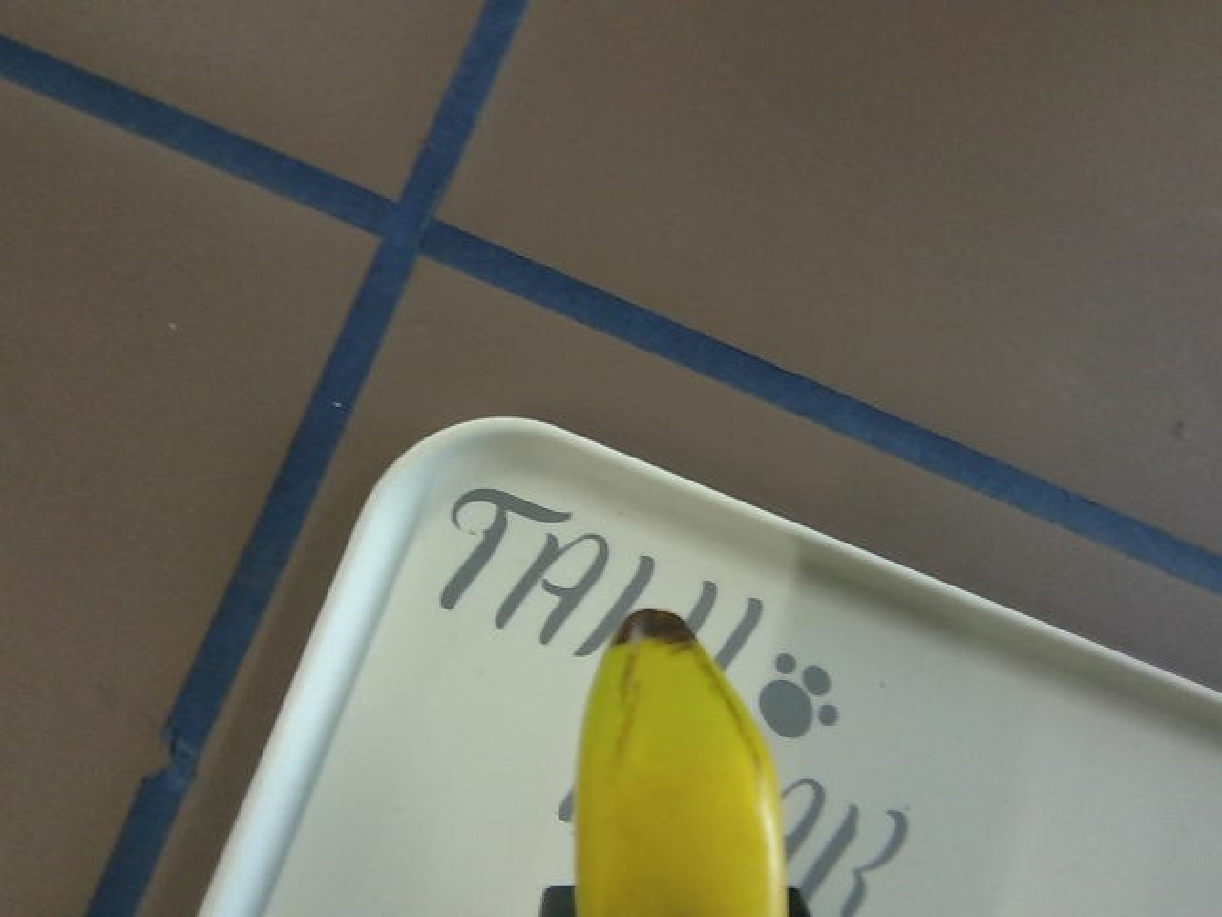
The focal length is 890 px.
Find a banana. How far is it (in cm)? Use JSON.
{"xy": [676, 793], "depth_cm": 12.6}
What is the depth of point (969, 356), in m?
0.231
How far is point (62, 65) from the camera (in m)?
0.212
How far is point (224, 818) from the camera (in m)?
0.198
